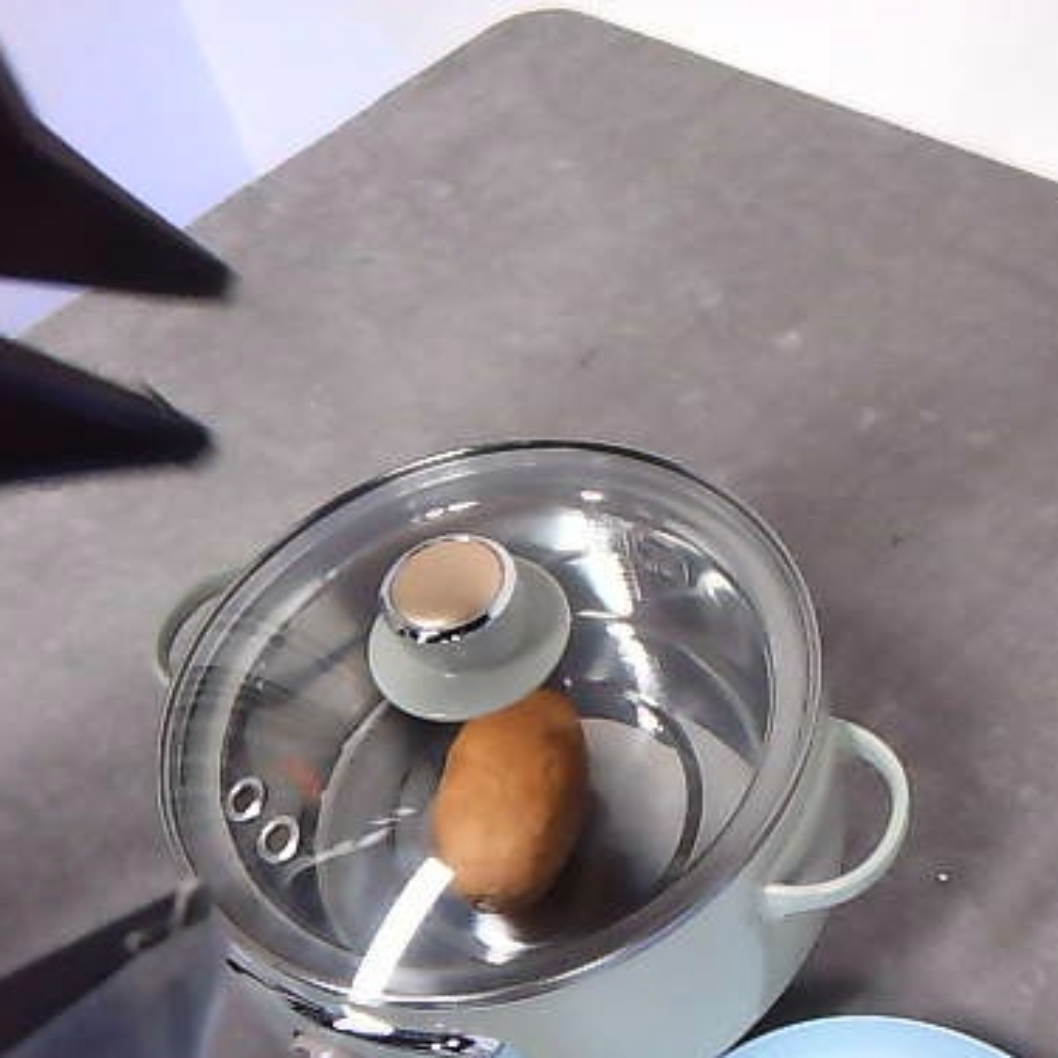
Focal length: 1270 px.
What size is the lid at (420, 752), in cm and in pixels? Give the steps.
Actual size ≈ 23.3 cm
Edges: (188, 859), (801, 577)
Size in pixels = √((801 − 188)² + (859 − 577)²) = 675 px
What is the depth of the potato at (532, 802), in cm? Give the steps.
Actual size ≈ 5.6 cm
Edges: (435, 802), (585, 802)
Size in pixels = 585 − 435 = 150 px
Depth = focal length × actual size ÷ size in pixels = 1270 × 5.6 ÷ 150 = 47.4 cm
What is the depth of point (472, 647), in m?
0.401
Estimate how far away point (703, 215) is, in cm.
81.9
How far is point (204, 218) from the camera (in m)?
0.884
